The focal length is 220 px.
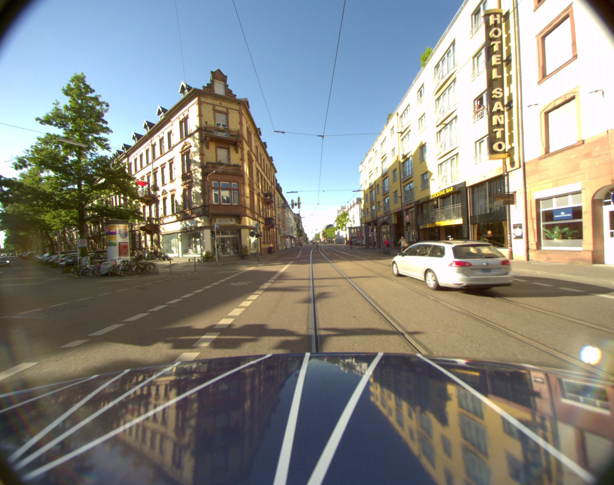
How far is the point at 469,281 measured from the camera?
473 cm

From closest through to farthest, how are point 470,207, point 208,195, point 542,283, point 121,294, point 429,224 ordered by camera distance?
point 542,283
point 121,294
point 470,207
point 429,224
point 208,195

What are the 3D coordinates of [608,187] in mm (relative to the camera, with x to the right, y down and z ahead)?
(11193, -2143, 8038)

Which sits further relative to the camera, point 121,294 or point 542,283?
point 121,294

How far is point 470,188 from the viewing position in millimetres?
15000

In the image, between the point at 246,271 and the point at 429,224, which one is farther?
the point at 429,224

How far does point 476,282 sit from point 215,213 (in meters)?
20.1

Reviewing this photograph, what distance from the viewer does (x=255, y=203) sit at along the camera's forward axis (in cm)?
2624

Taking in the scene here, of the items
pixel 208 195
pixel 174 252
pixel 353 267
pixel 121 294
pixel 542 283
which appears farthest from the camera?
pixel 174 252

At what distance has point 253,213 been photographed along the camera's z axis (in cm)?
2556

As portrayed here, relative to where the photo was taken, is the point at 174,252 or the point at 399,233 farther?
the point at 399,233

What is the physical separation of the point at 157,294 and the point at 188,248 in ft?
57.9

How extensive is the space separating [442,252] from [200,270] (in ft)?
51.5

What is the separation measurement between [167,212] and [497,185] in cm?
3086

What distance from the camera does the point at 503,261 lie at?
4.54 metres

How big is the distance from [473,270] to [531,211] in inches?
397

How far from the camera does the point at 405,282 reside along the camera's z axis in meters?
7.76

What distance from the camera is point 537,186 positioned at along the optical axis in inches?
415

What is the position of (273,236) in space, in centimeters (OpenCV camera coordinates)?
(-636, -151, 3907)

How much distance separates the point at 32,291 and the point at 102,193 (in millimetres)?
16585

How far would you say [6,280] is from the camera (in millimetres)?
15870

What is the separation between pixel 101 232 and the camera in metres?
44.5

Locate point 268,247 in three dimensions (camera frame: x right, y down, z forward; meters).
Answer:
(-6.21, 0.44, 33.38)
